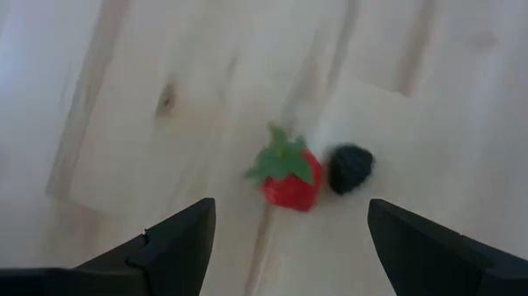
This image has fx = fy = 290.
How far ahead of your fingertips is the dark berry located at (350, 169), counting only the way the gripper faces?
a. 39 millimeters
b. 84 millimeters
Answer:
a
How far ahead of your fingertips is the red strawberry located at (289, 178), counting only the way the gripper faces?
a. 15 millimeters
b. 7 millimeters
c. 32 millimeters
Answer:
c
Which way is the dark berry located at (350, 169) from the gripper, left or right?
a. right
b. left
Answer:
a
